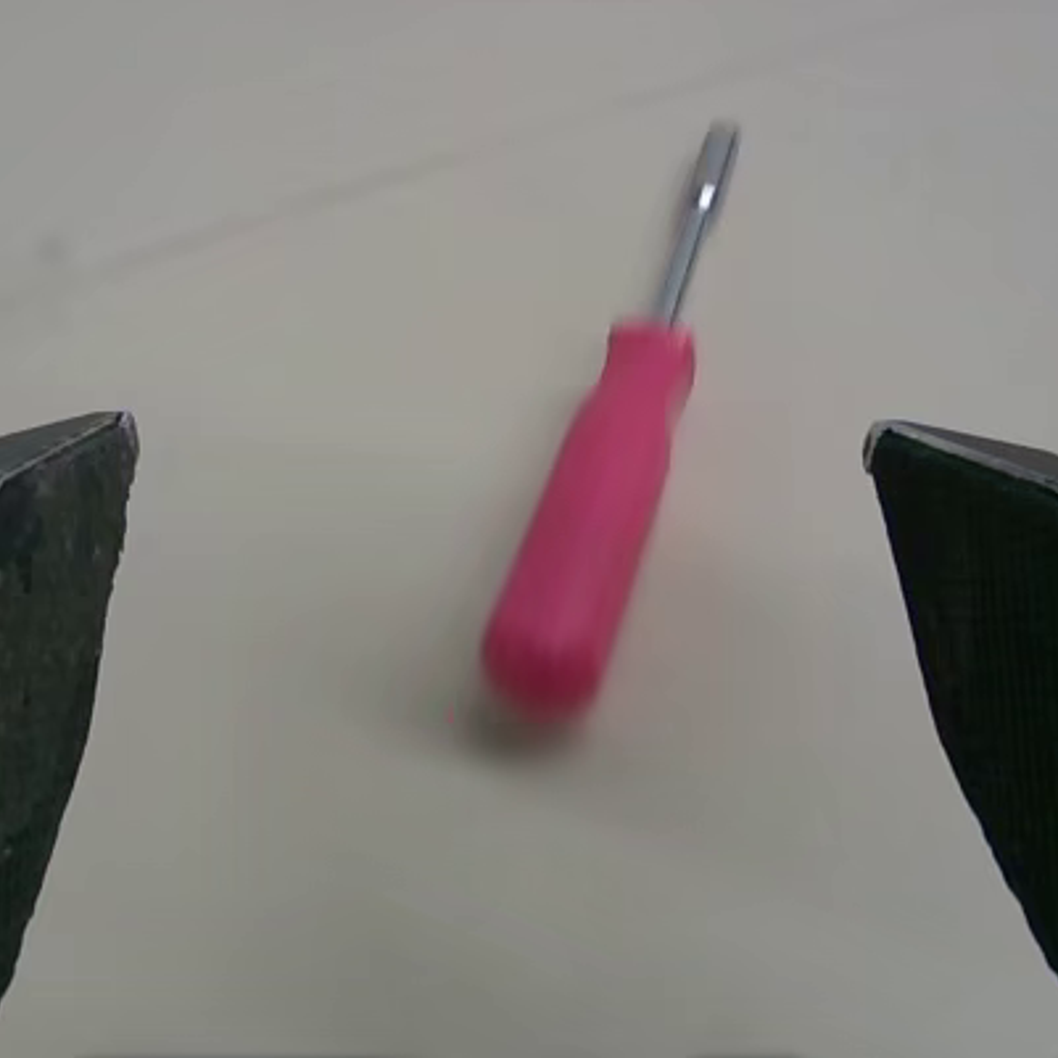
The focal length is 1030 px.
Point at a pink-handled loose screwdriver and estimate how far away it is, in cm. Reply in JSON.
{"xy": [597, 507], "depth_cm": 17.9}
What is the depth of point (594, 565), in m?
0.17
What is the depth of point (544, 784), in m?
0.16
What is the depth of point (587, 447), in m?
0.19
